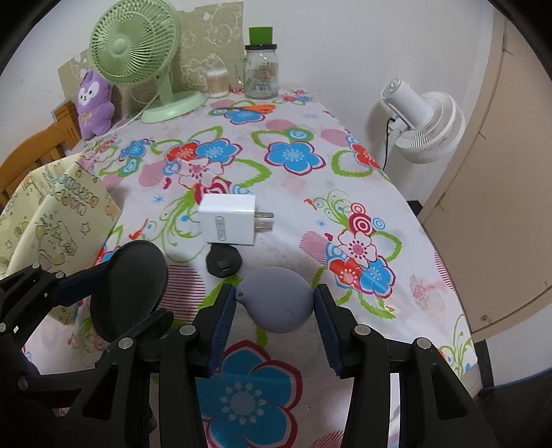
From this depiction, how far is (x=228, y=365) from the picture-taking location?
0.423 ft

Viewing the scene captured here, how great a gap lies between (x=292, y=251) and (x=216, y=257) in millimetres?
66

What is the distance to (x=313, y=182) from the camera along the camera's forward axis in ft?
0.79

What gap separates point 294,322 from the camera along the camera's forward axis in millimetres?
108

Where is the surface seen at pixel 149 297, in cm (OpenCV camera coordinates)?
(-7.4, 3.7, 10.6)

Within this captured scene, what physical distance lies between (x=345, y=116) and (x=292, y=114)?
38.2cm

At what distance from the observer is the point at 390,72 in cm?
47.5

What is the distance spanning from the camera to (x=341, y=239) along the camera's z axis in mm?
195

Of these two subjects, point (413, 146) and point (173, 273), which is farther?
point (413, 146)

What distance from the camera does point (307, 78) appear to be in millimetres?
501

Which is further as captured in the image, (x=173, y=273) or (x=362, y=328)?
(x=173, y=273)

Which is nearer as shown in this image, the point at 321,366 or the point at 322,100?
the point at 321,366

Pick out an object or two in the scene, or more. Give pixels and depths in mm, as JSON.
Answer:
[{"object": "grey rubber ball", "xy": [278, 300], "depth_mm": 111}, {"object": "white charger", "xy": [229, 224], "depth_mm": 168}, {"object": "small black disc", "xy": [223, 264], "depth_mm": 172}]

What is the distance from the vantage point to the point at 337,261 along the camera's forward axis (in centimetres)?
18.0

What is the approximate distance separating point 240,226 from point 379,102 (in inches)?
29.26

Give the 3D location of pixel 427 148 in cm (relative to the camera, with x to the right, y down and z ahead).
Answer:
(42.6, -24.5, 44.2)

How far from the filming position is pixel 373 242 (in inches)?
7.58

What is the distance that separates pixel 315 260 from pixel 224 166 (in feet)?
0.55
